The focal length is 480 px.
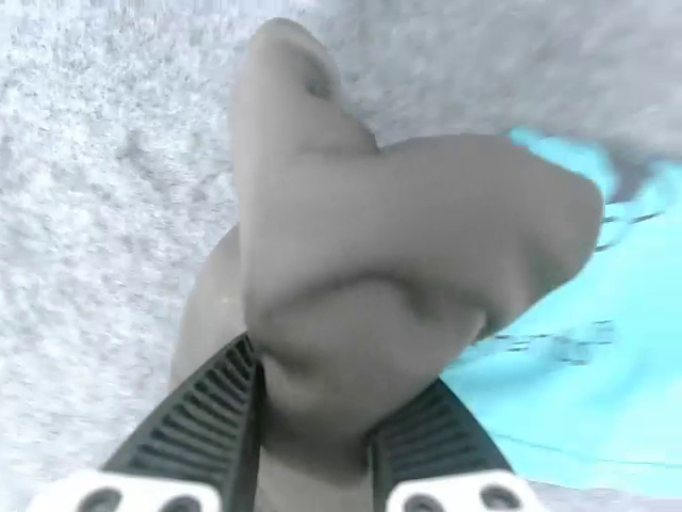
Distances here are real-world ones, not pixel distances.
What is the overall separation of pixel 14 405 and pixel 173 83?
0.182 m

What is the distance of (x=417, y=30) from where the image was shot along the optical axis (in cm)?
21.1

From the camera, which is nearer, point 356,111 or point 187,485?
point 187,485

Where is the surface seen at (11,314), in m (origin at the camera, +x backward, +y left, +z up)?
(-0.234, 0.166, -0.028)

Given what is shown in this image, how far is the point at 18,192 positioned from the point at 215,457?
0.197m

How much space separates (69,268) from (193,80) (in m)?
0.107

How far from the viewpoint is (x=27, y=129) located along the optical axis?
213mm

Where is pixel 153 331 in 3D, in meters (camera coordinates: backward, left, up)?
(-0.241, 0.099, -0.037)

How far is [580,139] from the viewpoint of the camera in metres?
0.229

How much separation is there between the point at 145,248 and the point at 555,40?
212mm

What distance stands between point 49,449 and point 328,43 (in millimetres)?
249

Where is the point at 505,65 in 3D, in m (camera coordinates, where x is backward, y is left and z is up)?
(-0.218, -0.069, 0.086)

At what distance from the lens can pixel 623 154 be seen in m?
0.232

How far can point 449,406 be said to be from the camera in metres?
0.098

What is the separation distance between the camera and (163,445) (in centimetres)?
8.5

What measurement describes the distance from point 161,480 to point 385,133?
17.9 cm

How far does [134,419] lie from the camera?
9.96 inches

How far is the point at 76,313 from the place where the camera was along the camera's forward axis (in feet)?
0.774

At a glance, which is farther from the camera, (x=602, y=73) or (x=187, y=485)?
(x=602, y=73)

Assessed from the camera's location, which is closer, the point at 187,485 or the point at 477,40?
the point at 187,485

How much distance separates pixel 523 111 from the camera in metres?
0.224
